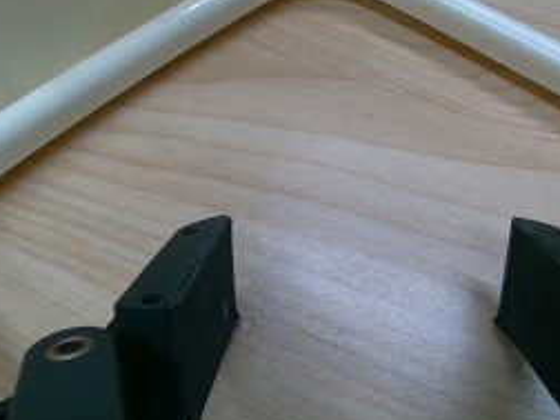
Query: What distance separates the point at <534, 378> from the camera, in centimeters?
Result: It's about 9.5 cm away.
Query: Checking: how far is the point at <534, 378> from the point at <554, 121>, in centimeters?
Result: About 7.4 cm.
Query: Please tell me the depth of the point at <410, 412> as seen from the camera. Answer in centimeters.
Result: Looks like 9.4 cm.
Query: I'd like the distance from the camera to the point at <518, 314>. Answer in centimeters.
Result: 8.2 cm.
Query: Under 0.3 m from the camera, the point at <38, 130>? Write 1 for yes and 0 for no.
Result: 1
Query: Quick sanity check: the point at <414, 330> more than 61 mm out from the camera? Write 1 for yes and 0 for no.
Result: 1
